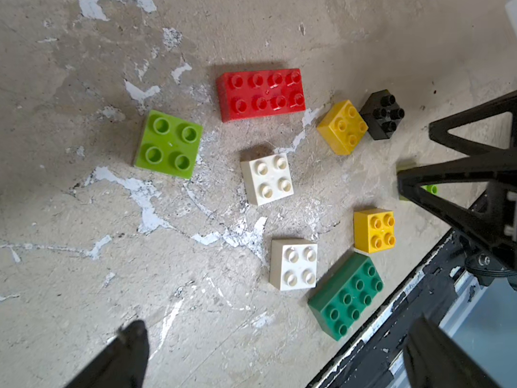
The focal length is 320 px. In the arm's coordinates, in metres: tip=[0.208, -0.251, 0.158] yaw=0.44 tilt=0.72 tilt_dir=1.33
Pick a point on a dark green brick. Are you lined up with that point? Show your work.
Dark green brick: at (341, 298)
Going straight down, the gripper lands at: (182, 247)
Error right in the picture ≈ 0.126 m
Error up in the picture ≈ -0.047 m
Picture right, in the arm's axes = (cos(yaw), sin(yaw)) = (cos(0.44), sin(0.44)) = (0.905, 0.426)
Picture up, in the arm's axes = (-sin(yaw), cos(yaw)) = (-0.426, 0.905)
Move = error right · picture right + error up · picture up = 0.126 · (0.905, 0.426) + (-0.047) · (-0.426, 0.905) = (0.134, 0.011) m
Target = tip + move = (0.208, -0.251) + (0.134, 0.011) = (0.342, -0.240) m
Distance to move = √(0.134² + 0.011²) = 0.134 m
Lined up (within 0.02 m)? 0.134 ≥ 0.02, so no
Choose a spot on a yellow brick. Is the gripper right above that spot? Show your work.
Yellow brick: at (341, 127)
Going straight down, the gripper lands at: (182, 247)
Error right in the picture ≈ 0.125 m
Error up in the picture ≈ 0.086 m
Picture right, in the arm's axes = (cos(yaw), sin(yaw)) = (cos(0.44), sin(0.44)) = (0.905, 0.426)
Picture up, in the arm's axes = (-sin(yaw), cos(yaw)) = (-0.426, 0.905)
Move = error right · picture right + error up · picture up = 0.125 · (0.905, 0.426) + 0.086 · (-0.426, 0.905) = (0.076, 0.131) m
Target = tip + move = (0.208, -0.251) + (0.076, 0.131) = (0.284, -0.120) m
Distance to move = √(0.076² + 0.131²) = 0.151 m
Lined up (within 0.02 m)? 0.151 ≥ 0.02, so no
